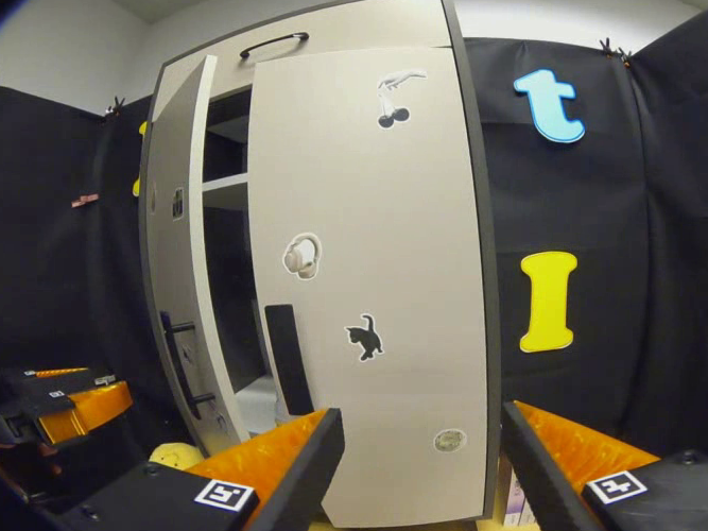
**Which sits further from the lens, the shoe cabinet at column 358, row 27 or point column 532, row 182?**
Point column 532, row 182.

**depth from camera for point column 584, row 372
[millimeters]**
Approximately 849 millimeters.

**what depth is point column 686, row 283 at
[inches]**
The depth is 24.1 inches.

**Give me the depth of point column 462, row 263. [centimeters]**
I'd say 37.2 centimeters.

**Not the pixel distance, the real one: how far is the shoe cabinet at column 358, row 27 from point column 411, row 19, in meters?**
About 0.078 meters.

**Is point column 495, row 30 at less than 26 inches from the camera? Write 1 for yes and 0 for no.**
0

